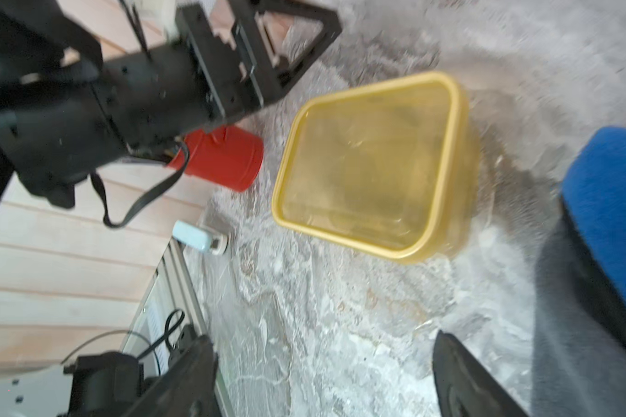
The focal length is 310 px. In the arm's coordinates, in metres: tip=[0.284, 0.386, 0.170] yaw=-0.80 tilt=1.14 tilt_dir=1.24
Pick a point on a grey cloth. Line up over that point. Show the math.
Grey cloth: pixel (599, 407)
Going straight down, the gripper lands at: (499, 352)
Error right in the picture ~ 0.048 m
Error up in the picture ~ -0.018 m
Picture right, in the arm's axes = (cos(yaw), sin(yaw)) = (cos(-0.80), sin(-0.80)) = (0.697, -0.717)
Picture up, in the arm's axes = (-sin(yaw), cos(yaw)) = (0.717, 0.697)
Move = error right * picture right + error up * picture up = 0.048 * (0.697, -0.717) + (-0.018) * (0.717, 0.697) = (0.021, -0.047) m
Goal = tip + move = (0.284, 0.386) + (0.021, -0.047) = (0.305, 0.339) m
Length of the move = sqrt(0.021**2 + (-0.047)**2) = 0.051 m
Lined up already (within 0.02 m)? 0.051 >= 0.02, so no
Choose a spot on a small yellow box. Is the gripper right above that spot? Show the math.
Small yellow box: pixel (377, 174)
Going straight down, the gripper lands at: (499, 352)
Error right in the picture ~ -0.079 m
Error up in the picture ~ 0.145 m
Picture right, in the arm's axes = (cos(yaw), sin(yaw)) = (cos(-0.80), sin(-0.80)) = (0.697, -0.717)
Picture up, in the arm's axes = (-sin(yaw), cos(yaw)) = (0.717, 0.697)
Move = error right * picture right + error up * picture up = -0.079 * (0.697, -0.717) + 0.145 * (0.717, 0.697) = (0.049, 0.158) m
Goal = tip + move = (0.284, 0.386) + (0.049, 0.158) = (0.333, 0.544) m
Length of the move = sqrt(0.049**2 + 0.158**2) = 0.165 m
Lined up (within 0.02 m)? 0.165 >= 0.02, so no
